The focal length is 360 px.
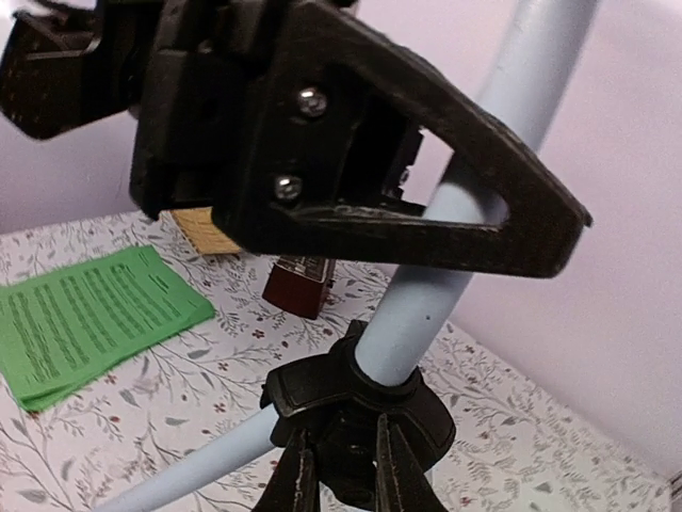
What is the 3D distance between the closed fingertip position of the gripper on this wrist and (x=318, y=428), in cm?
0.9

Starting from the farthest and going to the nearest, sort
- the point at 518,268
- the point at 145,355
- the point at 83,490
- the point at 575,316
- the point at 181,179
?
the point at 575,316 → the point at 145,355 → the point at 83,490 → the point at 181,179 → the point at 518,268

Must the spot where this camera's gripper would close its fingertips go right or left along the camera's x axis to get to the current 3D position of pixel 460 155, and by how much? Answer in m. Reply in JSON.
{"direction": "right", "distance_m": 0.021}

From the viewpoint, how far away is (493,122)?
0.062m

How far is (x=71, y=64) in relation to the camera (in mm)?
115

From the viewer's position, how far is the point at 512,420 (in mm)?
462

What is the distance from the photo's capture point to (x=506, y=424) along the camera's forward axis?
455mm

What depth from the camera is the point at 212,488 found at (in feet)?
0.927

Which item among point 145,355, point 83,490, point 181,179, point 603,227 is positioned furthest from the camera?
point 603,227

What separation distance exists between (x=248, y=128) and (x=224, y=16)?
3.0 centimetres

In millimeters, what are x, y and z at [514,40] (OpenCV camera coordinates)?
(37, -46, 63)

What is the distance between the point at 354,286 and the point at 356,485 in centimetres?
57.4

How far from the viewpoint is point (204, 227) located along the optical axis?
0.663 m

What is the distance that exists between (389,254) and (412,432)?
0.055 m

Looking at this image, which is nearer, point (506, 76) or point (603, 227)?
point (506, 76)

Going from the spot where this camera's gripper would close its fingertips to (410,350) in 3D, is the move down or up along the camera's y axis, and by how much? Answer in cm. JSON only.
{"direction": "up", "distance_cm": 2.7}

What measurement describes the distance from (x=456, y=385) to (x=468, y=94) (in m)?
0.469

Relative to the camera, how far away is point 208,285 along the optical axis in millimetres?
538

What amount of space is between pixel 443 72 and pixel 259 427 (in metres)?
0.626

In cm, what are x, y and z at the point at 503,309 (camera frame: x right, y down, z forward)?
(28.1, 9.8, 58.9)

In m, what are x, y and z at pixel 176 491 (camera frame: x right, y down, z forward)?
(-0.063, 0.089, 0.107)

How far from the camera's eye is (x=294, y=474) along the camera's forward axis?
2.67 inches

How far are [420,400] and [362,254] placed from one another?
0.053 meters

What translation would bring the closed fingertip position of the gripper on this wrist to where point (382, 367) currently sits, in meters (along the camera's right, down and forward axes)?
(0.009, -0.021, 0.003)

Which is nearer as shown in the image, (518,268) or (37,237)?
(518,268)

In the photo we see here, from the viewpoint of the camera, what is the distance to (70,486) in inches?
8.68
